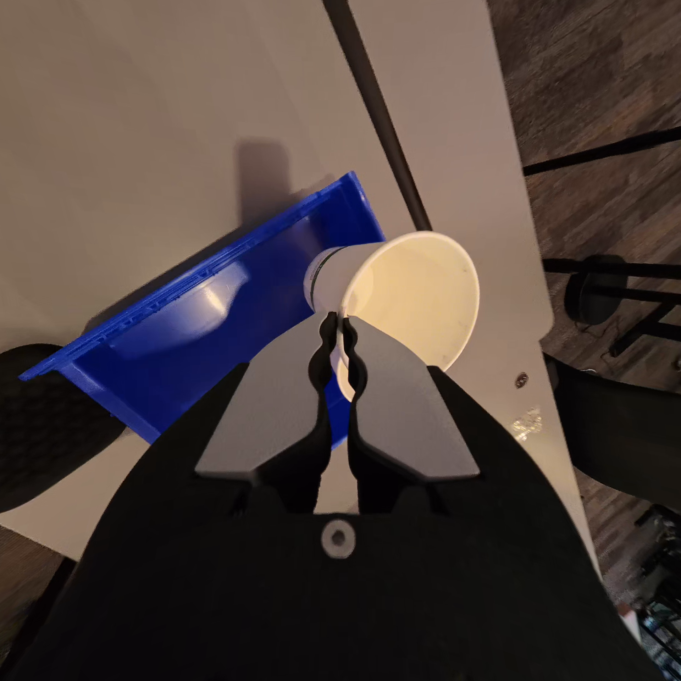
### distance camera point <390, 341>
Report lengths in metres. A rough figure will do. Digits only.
0.11

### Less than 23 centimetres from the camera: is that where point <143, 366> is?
No

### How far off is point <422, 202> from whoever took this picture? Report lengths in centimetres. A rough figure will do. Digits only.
36

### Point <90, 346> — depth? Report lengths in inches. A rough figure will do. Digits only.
9

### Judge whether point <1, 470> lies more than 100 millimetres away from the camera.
Yes

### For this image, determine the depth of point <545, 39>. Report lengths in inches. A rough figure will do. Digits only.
43

